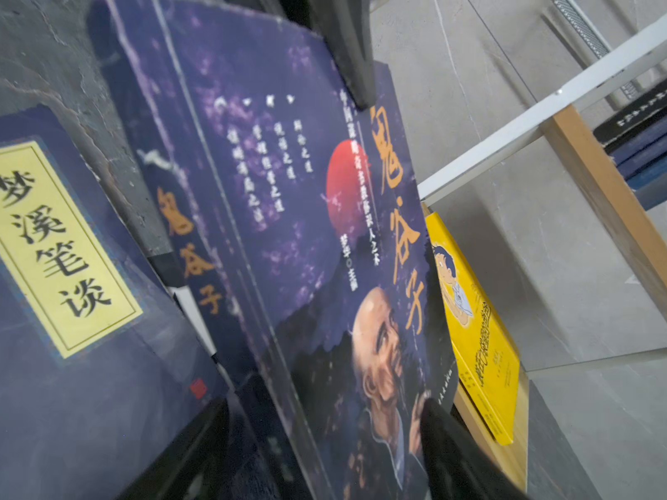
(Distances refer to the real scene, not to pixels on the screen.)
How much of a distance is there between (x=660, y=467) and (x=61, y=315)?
2.696 ft

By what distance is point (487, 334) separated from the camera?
34.0 cm

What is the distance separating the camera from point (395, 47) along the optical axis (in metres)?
0.56

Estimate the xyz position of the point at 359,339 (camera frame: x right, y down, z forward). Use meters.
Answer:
(0.008, 0.026, 0.086)

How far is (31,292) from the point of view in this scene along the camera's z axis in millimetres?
106

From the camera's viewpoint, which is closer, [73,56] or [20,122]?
[20,122]

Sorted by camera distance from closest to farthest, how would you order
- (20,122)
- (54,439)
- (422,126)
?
(54,439) < (20,122) < (422,126)

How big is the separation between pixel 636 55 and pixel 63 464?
32.0cm

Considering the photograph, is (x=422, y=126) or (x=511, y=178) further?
(x=422, y=126)

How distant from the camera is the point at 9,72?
0.518 ft

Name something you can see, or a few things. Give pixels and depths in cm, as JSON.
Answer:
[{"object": "tilted cover", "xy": [311, 259], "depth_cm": 7.1}]

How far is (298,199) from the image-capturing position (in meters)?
0.07

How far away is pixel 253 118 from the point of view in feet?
0.20

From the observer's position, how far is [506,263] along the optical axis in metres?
0.54

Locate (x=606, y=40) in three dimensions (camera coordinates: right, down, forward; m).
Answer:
(0.392, -0.280, 0.411)

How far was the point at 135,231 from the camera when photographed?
167 millimetres

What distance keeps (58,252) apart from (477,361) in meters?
0.34

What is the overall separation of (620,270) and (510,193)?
19.5 centimetres
